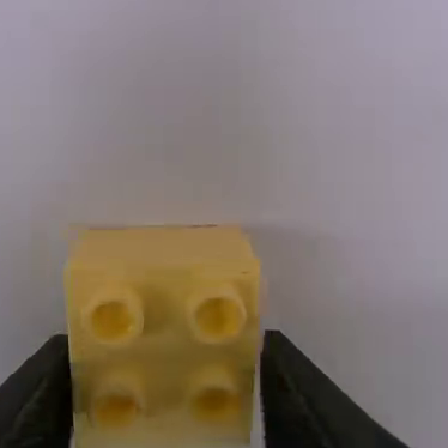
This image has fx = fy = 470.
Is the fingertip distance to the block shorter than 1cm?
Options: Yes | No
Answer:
No
